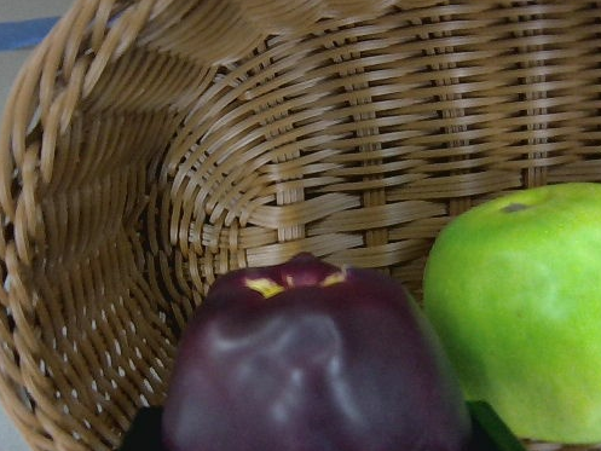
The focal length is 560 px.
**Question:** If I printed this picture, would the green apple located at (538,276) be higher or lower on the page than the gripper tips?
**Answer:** higher

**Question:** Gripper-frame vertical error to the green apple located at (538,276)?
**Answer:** up: 40 millimetres

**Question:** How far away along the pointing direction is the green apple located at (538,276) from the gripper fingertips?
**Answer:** about 15 millimetres

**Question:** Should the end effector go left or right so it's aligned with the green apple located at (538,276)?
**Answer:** right

